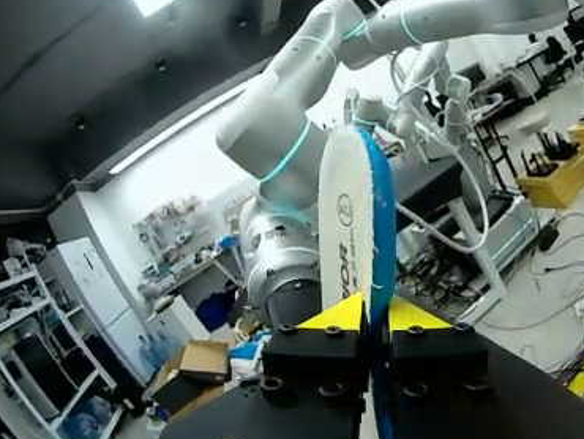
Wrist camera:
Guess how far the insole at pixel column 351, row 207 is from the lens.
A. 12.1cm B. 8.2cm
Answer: A. 12.1cm
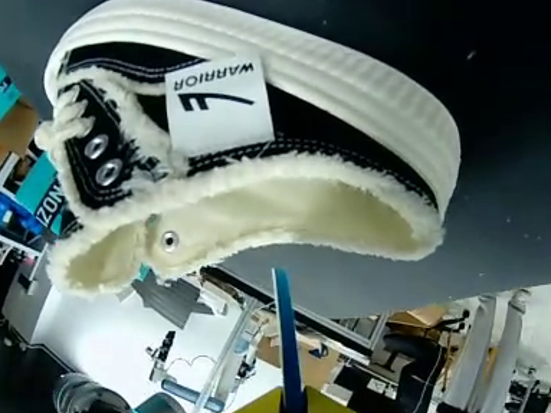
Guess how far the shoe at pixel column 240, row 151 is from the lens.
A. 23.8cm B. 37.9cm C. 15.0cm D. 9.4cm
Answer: D. 9.4cm
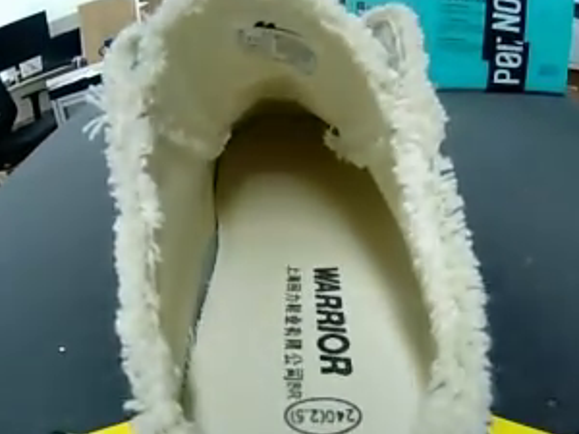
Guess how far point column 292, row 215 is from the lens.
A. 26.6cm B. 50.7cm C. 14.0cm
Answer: C. 14.0cm
